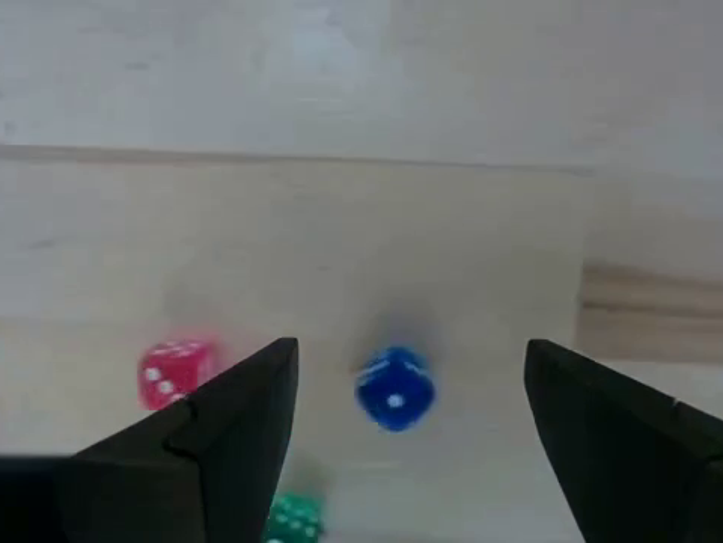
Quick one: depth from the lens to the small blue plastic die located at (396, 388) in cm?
10.9
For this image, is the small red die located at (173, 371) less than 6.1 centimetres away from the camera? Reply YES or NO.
NO
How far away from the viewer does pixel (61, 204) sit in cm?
11.9
